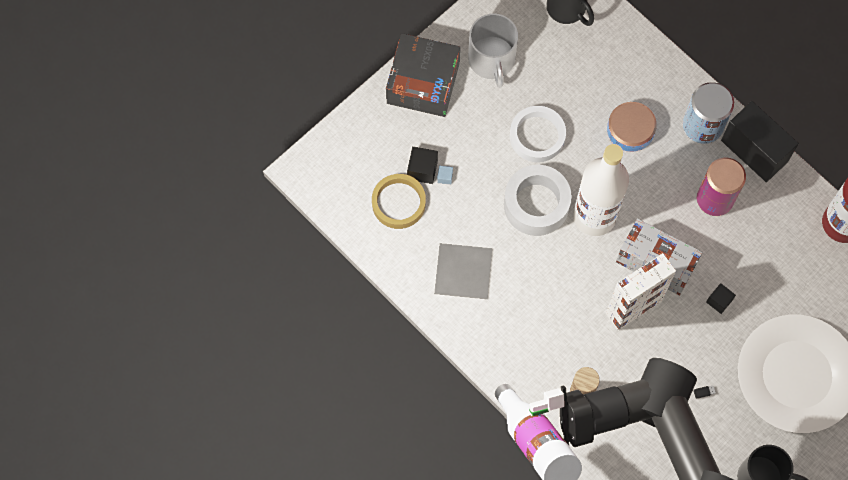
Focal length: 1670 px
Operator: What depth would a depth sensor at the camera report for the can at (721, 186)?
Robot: 2.81 meters
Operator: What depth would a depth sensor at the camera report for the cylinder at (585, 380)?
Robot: 2.74 meters
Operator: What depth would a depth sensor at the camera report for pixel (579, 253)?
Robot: 2.90 meters
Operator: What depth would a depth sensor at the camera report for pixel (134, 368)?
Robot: 3.59 meters
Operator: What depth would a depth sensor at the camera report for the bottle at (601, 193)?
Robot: 2.72 meters
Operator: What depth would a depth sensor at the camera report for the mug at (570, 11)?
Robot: 2.99 meters
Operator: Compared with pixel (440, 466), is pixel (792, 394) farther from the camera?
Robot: No
